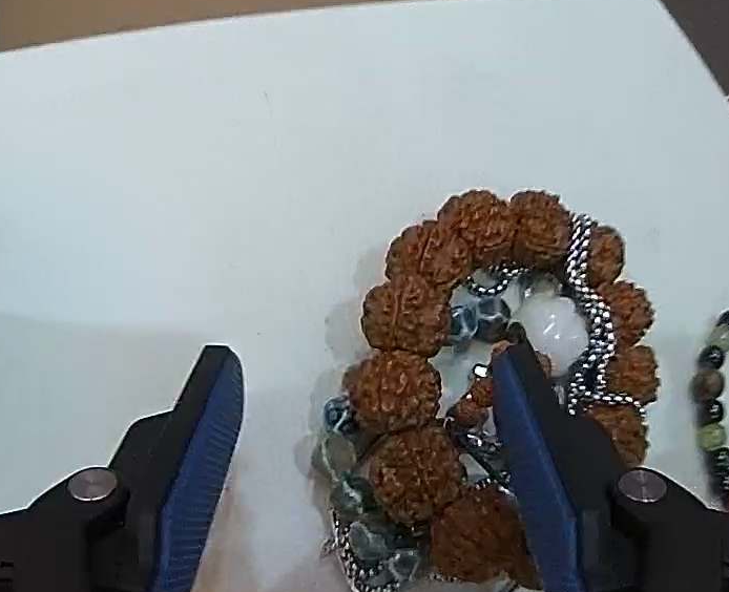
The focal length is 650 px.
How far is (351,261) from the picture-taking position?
164 mm

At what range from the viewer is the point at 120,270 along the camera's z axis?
14.9 centimetres

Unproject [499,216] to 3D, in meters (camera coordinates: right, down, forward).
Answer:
(0.033, -0.019, 0.154)

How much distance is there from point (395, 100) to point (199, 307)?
8.5cm

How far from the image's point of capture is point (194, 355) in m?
0.146

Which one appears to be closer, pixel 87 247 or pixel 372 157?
pixel 87 247

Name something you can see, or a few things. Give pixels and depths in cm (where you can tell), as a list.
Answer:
- big brown seed-bead bracelet (411,377)
- silver chain (587,302)
- white table (107,201): 15.5 cm

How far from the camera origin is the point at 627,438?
143 millimetres

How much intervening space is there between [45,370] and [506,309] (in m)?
0.108

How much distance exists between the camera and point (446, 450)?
0.128m

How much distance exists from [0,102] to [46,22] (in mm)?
669

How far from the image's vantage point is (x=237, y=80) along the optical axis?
0.578ft

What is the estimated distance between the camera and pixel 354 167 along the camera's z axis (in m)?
0.174

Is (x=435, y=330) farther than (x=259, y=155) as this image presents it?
No

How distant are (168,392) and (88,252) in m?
0.040

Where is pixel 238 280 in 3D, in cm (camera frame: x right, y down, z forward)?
(-3.0, -0.3, 15.5)

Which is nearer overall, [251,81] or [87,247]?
[87,247]

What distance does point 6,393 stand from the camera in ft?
0.431
